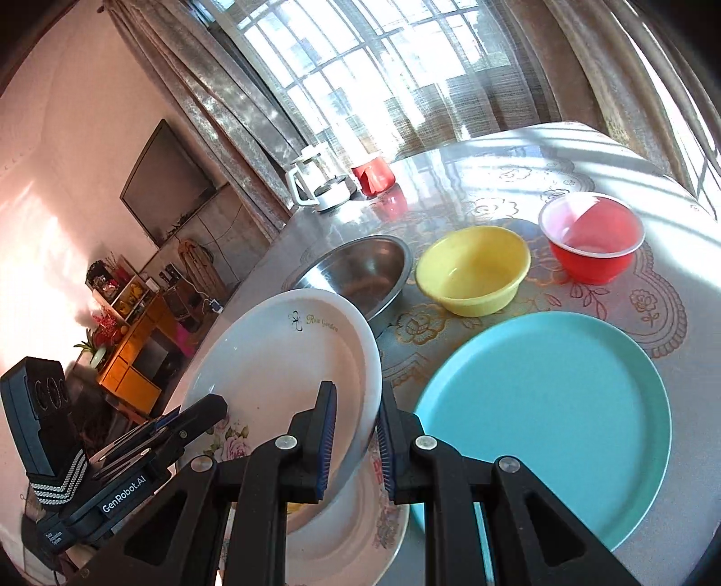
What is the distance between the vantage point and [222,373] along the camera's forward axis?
0.594 feet

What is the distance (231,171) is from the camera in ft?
3.645

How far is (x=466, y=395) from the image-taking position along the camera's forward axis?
195 mm

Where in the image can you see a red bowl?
(590, 239)

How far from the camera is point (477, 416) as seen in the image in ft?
0.590

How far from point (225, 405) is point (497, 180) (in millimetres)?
516

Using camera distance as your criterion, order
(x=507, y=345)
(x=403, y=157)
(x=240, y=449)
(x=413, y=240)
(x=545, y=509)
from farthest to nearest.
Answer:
(x=403, y=157)
(x=413, y=240)
(x=507, y=345)
(x=240, y=449)
(x=545, y=509)

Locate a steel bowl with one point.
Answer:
(361, 271)

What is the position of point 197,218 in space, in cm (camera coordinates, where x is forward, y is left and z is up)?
(155.3, 104.5, 64.4)

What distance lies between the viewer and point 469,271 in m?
0.285

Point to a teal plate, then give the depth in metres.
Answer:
(550, 419), 0.147 metres

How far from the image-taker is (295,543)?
0.164 metres

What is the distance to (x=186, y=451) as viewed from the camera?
0.140m

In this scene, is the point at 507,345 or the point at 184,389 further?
the point at 184,389

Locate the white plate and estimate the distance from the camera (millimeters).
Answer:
(280,361), 171 millimeters

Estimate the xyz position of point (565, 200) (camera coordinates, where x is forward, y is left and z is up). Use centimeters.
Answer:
(21.3, -22.6, 12.2)

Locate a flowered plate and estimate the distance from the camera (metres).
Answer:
(361, 519), 0.158 metres

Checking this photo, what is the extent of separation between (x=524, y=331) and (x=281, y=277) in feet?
1.523

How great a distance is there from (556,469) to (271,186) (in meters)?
1.231

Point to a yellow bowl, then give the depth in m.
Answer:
[473, 271], 0.282 m

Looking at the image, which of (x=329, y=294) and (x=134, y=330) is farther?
(x=134, y=330)

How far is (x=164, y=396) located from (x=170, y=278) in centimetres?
115.7

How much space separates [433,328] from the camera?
10.53 inches
